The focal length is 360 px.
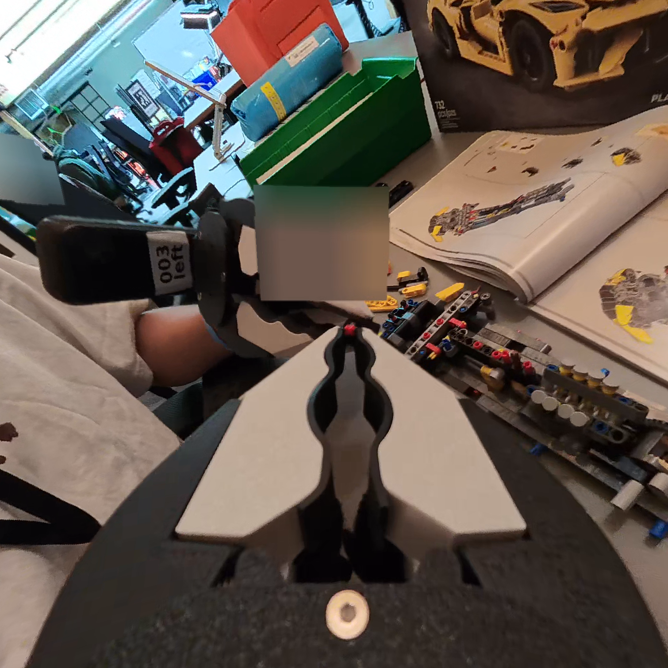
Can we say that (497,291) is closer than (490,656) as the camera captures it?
No

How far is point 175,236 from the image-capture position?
246 mm

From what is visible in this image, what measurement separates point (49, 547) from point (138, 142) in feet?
11.489

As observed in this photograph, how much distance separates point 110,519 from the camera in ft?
0.216

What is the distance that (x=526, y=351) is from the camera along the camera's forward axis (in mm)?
249

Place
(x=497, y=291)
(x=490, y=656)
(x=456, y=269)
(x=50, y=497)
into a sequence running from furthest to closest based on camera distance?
(x=456, y=269) > (x=497, y=291) > (x=50, y=497) > (x=490, y=656)

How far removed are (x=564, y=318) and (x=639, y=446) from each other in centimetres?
11.0

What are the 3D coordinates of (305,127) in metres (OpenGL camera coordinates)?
(-0.048, 0.368, -0.697)

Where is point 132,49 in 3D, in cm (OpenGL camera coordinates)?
(-250.8, 352.5, -506.0)

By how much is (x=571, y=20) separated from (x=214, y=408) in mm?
507

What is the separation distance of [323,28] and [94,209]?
98.0 centimetres

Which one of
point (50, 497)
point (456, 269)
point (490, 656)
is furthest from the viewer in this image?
point (456, 269)

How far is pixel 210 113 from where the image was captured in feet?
8.285

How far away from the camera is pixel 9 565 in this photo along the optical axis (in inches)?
8.14

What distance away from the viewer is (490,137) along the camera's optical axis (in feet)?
1.573

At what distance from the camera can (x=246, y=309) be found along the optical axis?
21.5 cm

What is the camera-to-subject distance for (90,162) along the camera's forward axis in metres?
4.253

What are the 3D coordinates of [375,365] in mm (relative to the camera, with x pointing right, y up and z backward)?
(13, -11, -108)

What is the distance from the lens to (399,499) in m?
0.066

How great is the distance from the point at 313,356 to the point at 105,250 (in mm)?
160
